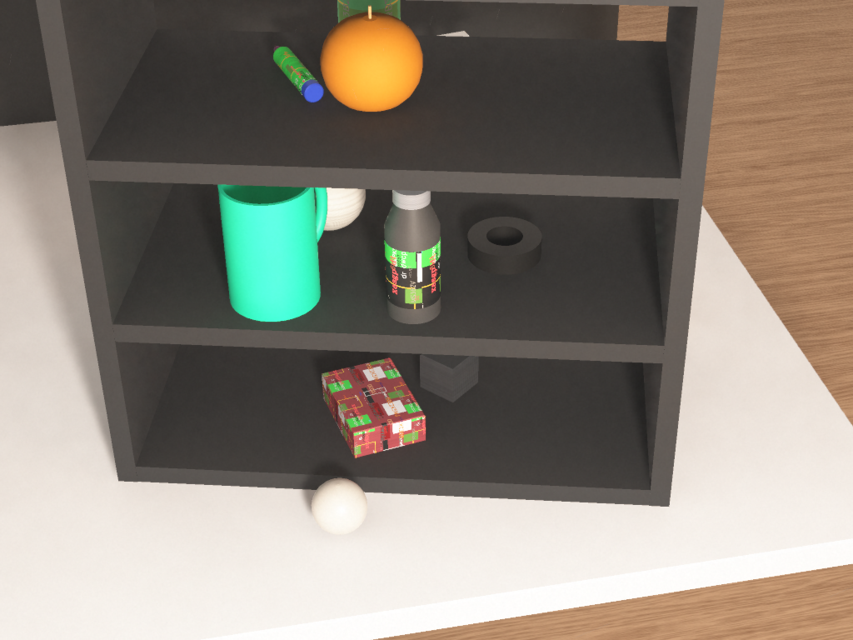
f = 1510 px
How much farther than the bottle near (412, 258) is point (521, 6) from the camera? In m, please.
Around 0.74 m deeper.

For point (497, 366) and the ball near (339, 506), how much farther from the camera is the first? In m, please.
Something like 0.19 m.

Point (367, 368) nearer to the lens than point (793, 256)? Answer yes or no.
yes

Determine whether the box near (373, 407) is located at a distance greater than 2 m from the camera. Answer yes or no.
no

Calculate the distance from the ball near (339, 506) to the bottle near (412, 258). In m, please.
That's roughly 0.22 m.

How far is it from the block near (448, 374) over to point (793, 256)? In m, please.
Close to 1.57 m.

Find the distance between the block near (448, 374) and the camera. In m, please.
About 1.39 m from the camera.

